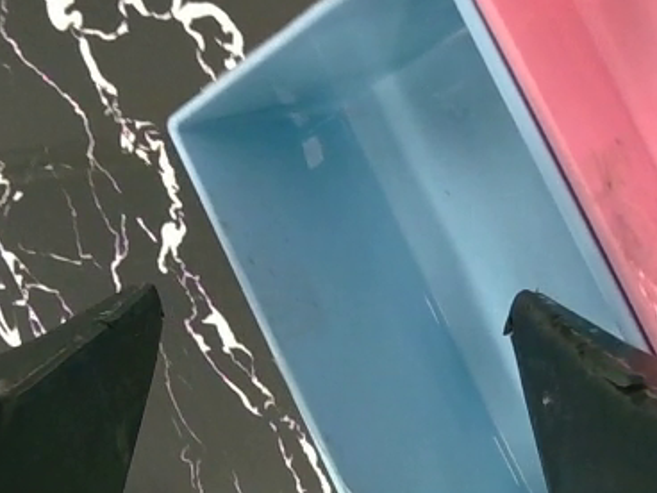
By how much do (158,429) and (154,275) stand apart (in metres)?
0.065

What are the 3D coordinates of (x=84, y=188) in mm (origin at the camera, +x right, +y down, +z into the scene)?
(-96, -23, 277)

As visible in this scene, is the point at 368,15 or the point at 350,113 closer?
the point at 368,15

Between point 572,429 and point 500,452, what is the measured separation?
0.093 meters

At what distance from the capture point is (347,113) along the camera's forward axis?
8.12 inches

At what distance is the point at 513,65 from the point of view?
11.2cm

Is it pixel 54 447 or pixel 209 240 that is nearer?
pixel 54 447

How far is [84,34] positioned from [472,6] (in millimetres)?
191

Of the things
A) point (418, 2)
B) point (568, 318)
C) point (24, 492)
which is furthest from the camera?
point (418, 2)

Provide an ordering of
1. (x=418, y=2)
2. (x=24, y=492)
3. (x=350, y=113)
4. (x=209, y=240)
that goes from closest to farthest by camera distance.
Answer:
(x=24, y=492) → (x=418, y=2) → (x=350, y=113) → (x=209, y=240)

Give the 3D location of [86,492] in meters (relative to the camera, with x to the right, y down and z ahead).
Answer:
(-0.038, 0.038, 0.112)

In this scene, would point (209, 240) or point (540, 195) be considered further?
point (209, 240)

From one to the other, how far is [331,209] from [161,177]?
93 millimetres

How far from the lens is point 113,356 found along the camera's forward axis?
121 millimetres

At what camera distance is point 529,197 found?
0.610 ft

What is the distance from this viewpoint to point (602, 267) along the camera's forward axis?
111mm

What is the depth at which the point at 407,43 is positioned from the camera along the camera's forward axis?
0.564 ft

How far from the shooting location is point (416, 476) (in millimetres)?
170

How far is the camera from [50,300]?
0.990 feet

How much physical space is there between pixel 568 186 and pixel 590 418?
37mm

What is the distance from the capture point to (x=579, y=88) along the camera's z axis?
0.136 m

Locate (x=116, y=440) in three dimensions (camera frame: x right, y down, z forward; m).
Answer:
(-0.037, 0.034, 0.125)

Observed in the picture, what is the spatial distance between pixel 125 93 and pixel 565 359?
19.5 centimetres
